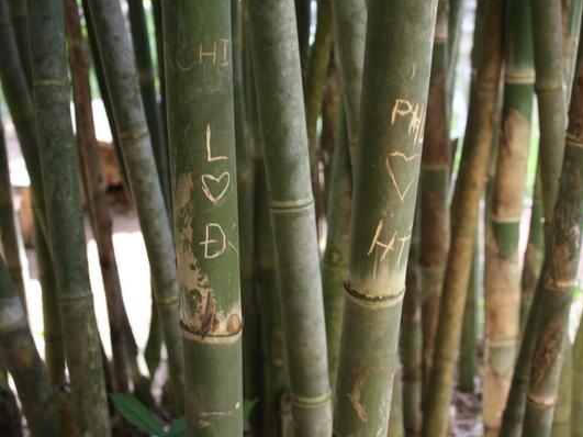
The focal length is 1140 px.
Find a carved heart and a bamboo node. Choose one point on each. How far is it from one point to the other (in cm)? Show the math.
Carved heart: at (395, 178), depth: about 153.9 cm
Bamboo node: at (373, 298), depth: about 163.8 cm
Difference across the image: about 17.1 cm
Depth difference = 163.8 - 153.9 = 9.9 cm
Total distance = sqrt(difference across the image^2 + depth difference^2) = sqrt(17.1^2 + 9.9^2) = 19.8 cm
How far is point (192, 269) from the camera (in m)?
1.61
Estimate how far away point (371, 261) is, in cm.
161.2
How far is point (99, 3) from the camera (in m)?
2.00
